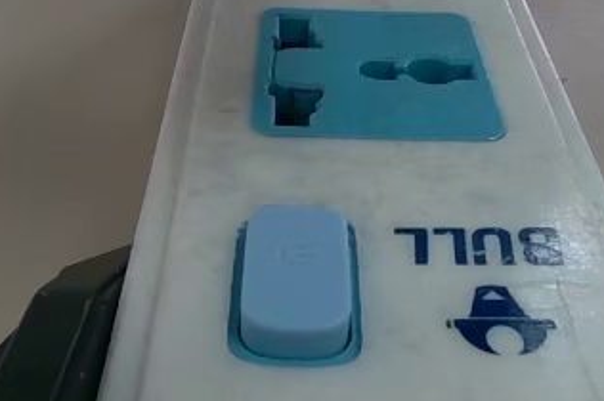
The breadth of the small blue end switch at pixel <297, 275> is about 1.1 cm.
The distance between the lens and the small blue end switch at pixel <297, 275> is 7.5 cm.
